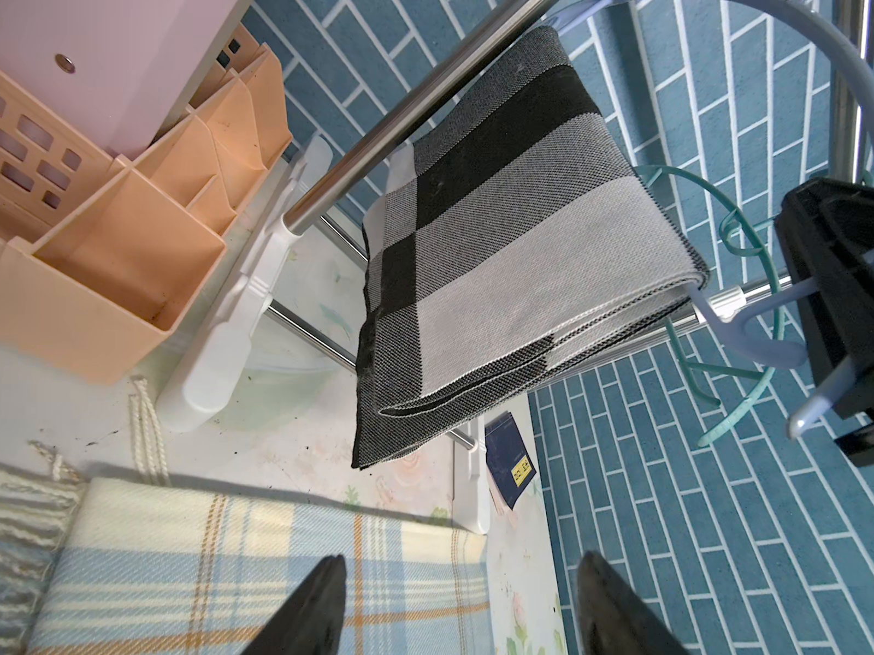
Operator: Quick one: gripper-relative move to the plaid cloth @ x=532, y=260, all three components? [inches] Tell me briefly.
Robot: The move is 1.7 in to the right, 1.3 in up and 6.1 in forward.
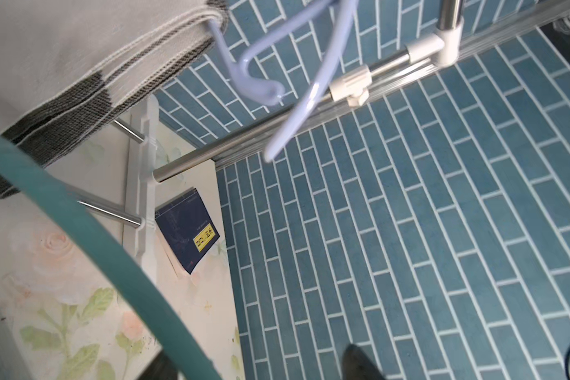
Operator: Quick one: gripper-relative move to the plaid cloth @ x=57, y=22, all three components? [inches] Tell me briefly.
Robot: The move is 4.6 in to the left, 3.9 in up and 4.7 in forward.
